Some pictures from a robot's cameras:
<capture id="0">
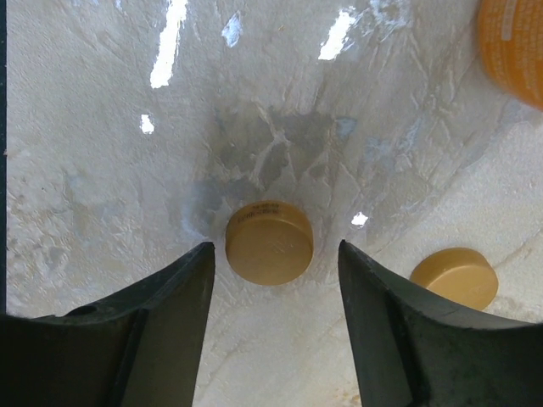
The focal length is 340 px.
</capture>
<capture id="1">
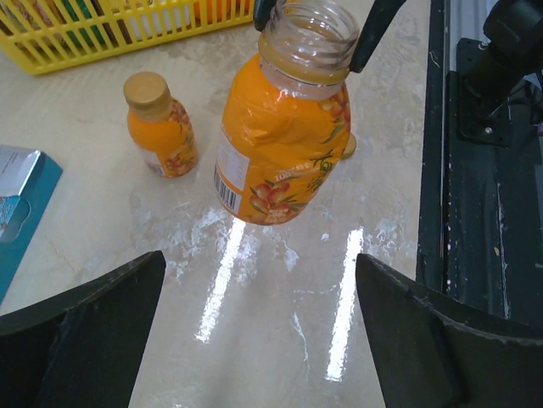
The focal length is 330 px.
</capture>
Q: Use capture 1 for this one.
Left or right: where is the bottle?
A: left
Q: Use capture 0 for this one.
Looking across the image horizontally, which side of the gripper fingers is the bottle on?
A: right
